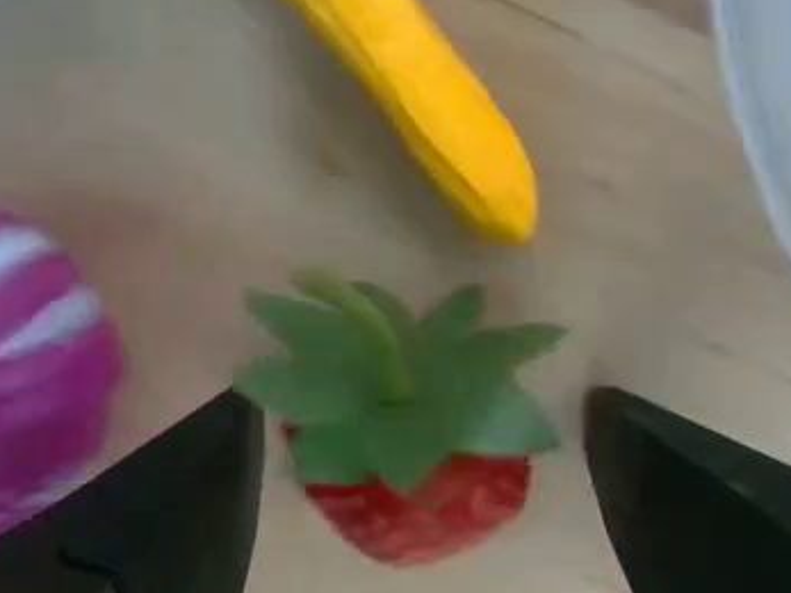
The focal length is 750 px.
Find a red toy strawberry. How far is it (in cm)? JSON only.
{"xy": [402, 402], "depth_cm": 11.3}
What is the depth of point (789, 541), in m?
0.065
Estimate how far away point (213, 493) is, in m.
0.078
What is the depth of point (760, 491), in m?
0.072
